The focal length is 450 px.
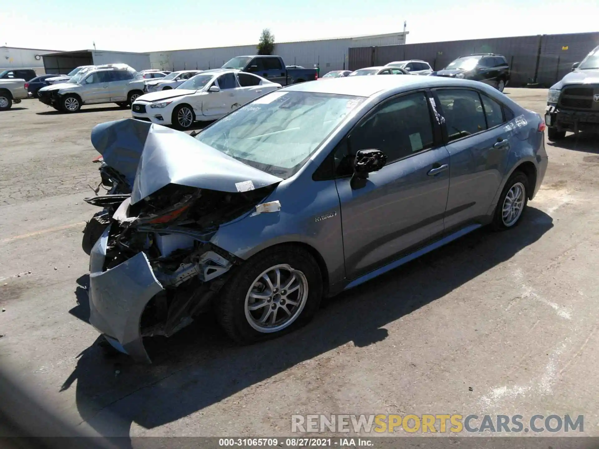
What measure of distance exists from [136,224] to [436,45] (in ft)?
120

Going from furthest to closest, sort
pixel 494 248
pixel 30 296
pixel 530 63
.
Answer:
pixel 530 63
pixel 494 248
pixel 30 296

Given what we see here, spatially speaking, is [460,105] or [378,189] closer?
[378,189]

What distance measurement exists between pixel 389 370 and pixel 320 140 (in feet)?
5.68

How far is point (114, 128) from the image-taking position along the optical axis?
14.4 feet

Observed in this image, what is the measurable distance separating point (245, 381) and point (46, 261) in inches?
114

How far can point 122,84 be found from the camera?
20.6 metres

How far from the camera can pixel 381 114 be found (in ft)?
12.0

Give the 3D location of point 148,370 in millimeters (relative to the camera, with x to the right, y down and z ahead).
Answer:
(-996, 966, 2949)

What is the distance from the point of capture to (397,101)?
12.5 feet

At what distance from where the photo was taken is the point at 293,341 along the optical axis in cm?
324

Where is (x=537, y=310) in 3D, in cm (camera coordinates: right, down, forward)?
(190, 69, 358)

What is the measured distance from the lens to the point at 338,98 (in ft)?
12.5

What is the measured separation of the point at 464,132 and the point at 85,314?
374 cm

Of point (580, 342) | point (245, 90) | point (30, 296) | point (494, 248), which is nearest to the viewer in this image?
point (580, 342)

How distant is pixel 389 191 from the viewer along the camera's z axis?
3553mm

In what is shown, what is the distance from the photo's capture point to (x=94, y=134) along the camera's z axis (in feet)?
14.5

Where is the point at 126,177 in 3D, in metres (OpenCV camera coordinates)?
(-1.64, -0.44, 4.24)

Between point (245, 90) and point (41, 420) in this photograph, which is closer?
point (41, 420)

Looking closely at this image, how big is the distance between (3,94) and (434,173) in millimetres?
24917

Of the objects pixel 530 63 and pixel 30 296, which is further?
pixel 530 63

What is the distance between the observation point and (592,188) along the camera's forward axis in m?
6.58

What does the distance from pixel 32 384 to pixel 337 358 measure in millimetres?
1976
